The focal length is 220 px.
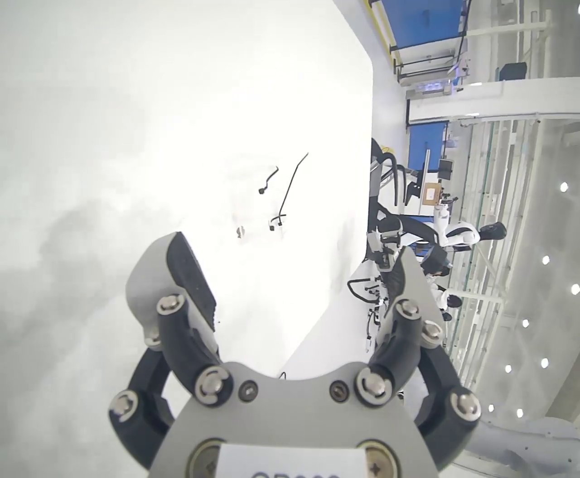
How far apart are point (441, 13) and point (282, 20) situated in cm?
383.6

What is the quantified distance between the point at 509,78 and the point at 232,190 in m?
6.55

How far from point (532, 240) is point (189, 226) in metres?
6.42

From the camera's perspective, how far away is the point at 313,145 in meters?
0.35

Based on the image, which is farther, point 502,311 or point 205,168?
point 502,311

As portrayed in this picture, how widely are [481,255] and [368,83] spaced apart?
6052 millimetres

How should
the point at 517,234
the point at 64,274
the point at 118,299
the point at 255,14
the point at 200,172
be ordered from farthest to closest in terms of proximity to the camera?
the point at 517,234 > the point at 255,14 > the point at 200,172 > the point at 118,299 > the point at 64,274

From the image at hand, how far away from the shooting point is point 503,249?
462.6cm

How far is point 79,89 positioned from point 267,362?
0.34 meters

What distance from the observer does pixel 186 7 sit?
150 millimetres

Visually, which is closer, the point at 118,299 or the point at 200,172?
the point at 118,299

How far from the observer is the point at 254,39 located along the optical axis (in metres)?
0.21

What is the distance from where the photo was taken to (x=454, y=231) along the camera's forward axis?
239.3 centimetres

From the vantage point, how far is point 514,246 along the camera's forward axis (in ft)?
14.66

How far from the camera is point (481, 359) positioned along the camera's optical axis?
4781mm

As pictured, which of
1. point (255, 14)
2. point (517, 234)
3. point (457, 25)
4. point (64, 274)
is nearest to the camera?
point (64, 274)

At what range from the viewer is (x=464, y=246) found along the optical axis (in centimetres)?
243.0

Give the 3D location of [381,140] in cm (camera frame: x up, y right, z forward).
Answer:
(157.0, 136.3, 339.2)

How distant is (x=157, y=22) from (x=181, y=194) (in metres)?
0.12

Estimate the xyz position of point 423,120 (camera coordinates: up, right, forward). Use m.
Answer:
(2.912, 3.130, 5.141)

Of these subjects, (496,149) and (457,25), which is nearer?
(457,25)

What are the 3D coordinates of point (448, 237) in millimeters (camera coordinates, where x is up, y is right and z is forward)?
(17, 1722, 2392)

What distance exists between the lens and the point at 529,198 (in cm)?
415.0
